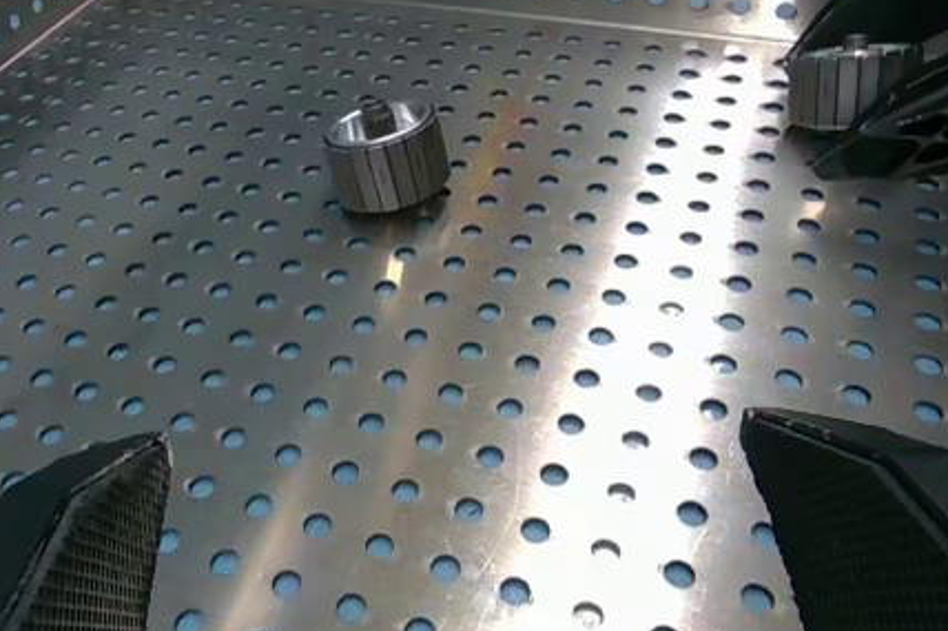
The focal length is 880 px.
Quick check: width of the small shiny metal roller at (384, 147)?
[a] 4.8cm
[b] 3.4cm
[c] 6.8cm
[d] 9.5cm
[b]
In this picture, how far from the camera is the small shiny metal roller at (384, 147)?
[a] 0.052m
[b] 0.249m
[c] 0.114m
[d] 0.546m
[b]
